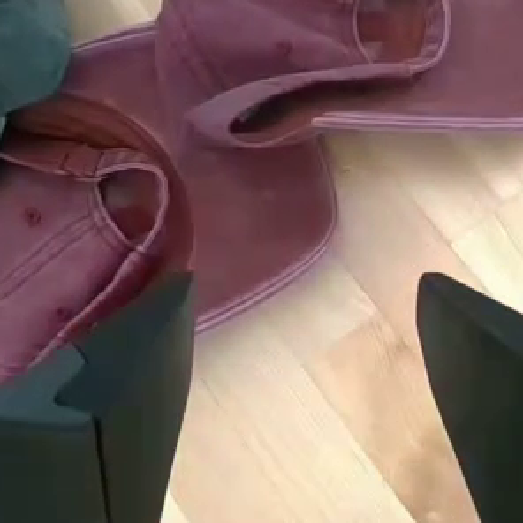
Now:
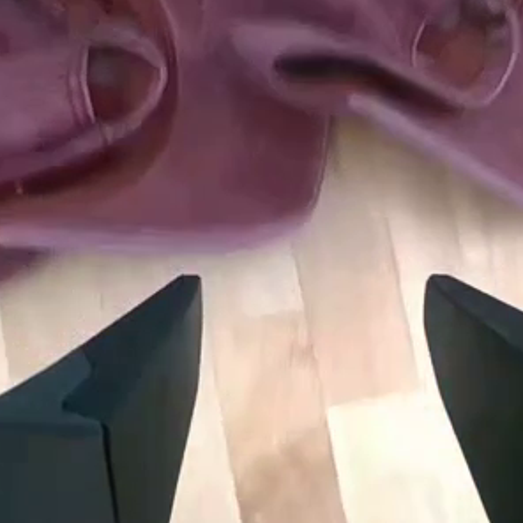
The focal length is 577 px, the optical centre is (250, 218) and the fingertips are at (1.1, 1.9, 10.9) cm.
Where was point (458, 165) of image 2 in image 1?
[439, 126]
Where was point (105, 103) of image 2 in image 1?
[130, 222]
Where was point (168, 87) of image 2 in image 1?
[172, 184]
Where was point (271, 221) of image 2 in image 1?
[307, 251]
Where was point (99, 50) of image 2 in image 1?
[106, 180]
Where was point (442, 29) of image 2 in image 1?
[376, 12]
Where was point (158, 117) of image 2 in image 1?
[175, 212]
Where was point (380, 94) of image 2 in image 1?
[340, 101]
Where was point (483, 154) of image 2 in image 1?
[461, 103]
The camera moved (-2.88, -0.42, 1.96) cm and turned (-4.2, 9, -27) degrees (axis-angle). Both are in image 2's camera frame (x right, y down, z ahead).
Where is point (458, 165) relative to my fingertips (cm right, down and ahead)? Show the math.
Match in image 1: (439, 126)
Lens distortion: small
Without the rotation = (439, 126) rotated by (4.2, -9, 27) degrees = (377, 161)
Shift in x = 377 - 458 = -81 px
Pixels from centre = 377 - 250 = 127 px
Depth = (focal length × move right - pixels from centre × move ahead) / shift = (577 × (-2.88) - 127 × 1.96) / (-81) = (-1661.76 - 248.92) / (-81) = -1910.68 / (-81) = 23.6 cm
Right of the camera = (x - centre x) × depth / focal length = (458 - 250) × 23.6 / 577 = 8.5 cm
Down from the camera = (y - centre y) × depth / focal length = (165 - 218) × 23.6 / 577 = -2.2 cm
From the fingertips = (right, down, depth) - fingertips = (8.5, -2.2, 23.6) - (1.1, 1.9, 10.9) = (7.4, -4.1, 12.7) cm
If I closed now, would that point be between the fingertips? no
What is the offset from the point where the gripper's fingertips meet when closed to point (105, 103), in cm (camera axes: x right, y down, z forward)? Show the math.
Match in image 1: (130, 222)
Lens distortion: small
Without the rotation = (130, 222) rotated by (4.2, -9, 27) degrees = (56, 101)
Shift in x = 56 - 105 = -49 px
Pixels from centre = 56 - 250 = -194 px
Depth = (focal length × move right - pixels from centre × move ahead) / shift = (577 × (-2.88) - (-194) × 1.96) / (-49) = (-1661.76 - (-380.24)) / (-49) = -1281.52 / (-49) = 26.2 cm
Right of the camera = (x - centre x) × depth / focal length = (105 - 250) × 26.2 / 577 = -6.6 cm
Down from the camera = (y - centre y) × depth / focal length = (103 - 218) × 26.2 / 577 = -5.2 cm
From the fingertips = (right, down, depth) - fingertips = (-6.6, -5.2, 26.2) - (1.1, 1.9, 10.9) = (-7.7, -7.1, 15.3) cm
If I closed now, would that point be between the fingertips? no
